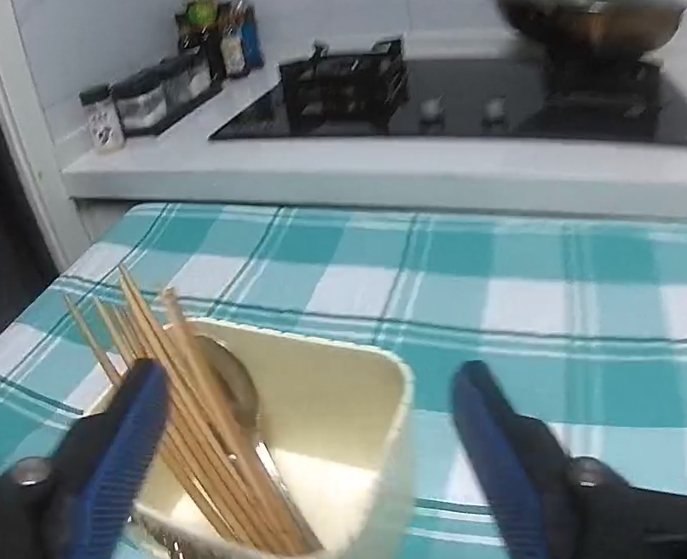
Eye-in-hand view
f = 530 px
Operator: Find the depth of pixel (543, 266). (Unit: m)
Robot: approximately 0.502 m
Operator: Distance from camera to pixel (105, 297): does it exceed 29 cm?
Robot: yep
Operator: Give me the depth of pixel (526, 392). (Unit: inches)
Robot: approximately 15.2 in
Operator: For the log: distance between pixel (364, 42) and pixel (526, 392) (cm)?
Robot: approximately 92.0 cm
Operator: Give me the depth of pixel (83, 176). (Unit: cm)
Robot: approximately 74.7 cm
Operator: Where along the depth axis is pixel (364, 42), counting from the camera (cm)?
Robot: approximately 107.0 cm
